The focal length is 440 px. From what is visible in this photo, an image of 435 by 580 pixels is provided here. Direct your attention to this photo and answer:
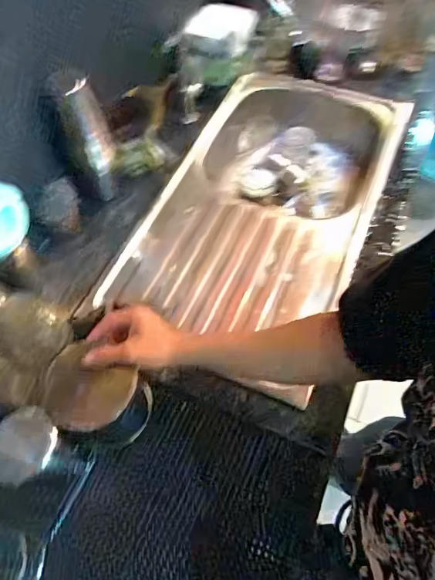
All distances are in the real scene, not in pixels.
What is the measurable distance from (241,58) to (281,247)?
52.5 cm

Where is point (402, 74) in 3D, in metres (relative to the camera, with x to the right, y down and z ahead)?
(0.458, -0.535, 1.098)

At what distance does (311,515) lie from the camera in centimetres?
59.9

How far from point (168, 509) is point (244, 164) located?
72.0cm

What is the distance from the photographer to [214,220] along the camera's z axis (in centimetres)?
83.4

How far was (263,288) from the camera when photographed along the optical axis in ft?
2.477

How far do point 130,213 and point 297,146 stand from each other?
1.490 feet

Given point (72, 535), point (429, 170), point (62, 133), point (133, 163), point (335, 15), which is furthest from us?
point (429, 170)

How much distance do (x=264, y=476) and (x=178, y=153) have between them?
62.2cm

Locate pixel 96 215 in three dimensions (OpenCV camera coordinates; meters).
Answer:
(-0.227, -0.139, 0.826)

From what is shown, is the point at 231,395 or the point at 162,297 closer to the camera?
the point at 231,395

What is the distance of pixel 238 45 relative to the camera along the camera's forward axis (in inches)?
40.17

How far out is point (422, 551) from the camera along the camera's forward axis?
0.311m

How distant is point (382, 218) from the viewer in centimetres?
85.1

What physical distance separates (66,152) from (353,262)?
1.802ft

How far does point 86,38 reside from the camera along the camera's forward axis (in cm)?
92.4

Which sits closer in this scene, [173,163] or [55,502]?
[55,502]

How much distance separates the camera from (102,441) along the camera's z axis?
617 millimetres

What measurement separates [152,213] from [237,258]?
0.680ft

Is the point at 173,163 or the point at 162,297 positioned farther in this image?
the point at 173,163

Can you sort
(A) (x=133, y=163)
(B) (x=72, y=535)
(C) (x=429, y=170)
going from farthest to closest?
(C) (x=429, y=170)
(A) (x=133, y=163)
(B) (x=72, y=535)

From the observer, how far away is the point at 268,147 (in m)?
1.045

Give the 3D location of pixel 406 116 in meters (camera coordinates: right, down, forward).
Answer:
(0.440, -0.404, 1.030)
